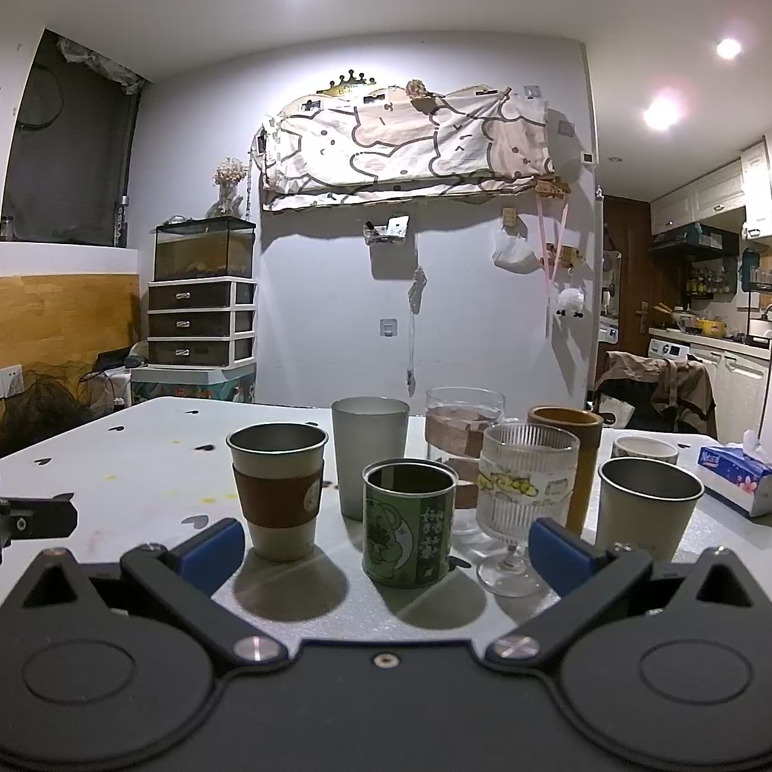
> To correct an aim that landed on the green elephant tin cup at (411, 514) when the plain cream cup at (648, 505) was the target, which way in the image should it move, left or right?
right
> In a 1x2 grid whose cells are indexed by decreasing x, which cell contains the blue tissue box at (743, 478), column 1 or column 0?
column 0
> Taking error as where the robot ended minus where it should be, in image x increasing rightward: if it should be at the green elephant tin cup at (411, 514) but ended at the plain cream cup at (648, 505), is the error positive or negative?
positive
